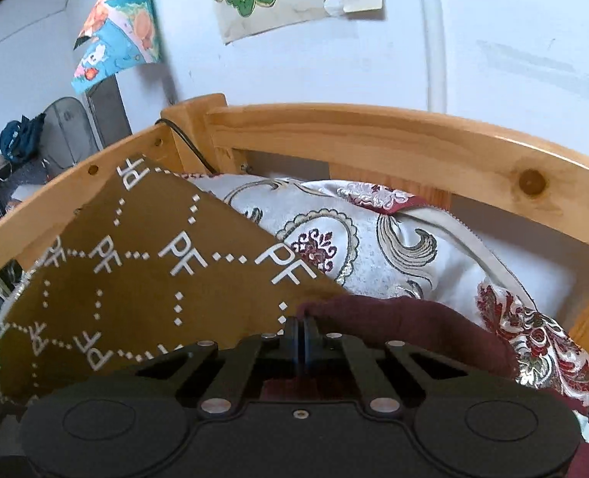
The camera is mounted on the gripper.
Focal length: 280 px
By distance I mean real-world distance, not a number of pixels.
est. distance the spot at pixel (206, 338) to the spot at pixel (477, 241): 21.3 cm
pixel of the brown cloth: (137, 281)
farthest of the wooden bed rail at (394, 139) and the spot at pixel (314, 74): the spot at pixel (314, 74)
